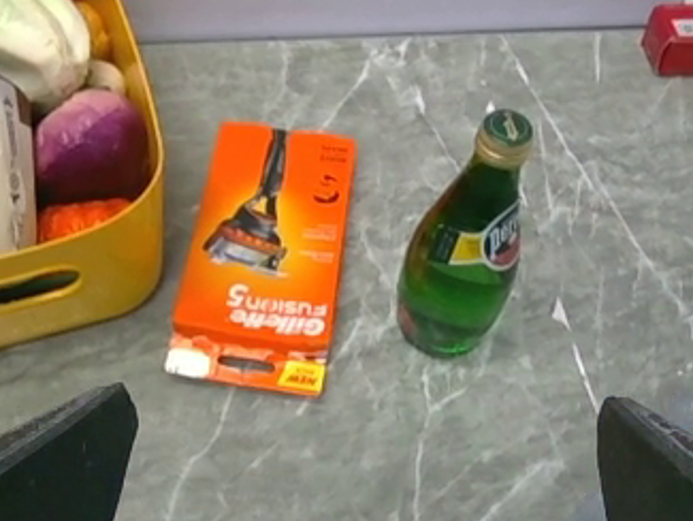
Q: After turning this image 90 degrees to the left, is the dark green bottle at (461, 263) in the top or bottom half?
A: top
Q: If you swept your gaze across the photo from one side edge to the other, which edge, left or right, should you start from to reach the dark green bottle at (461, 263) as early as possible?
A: right
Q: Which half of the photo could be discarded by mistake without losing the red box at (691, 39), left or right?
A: left
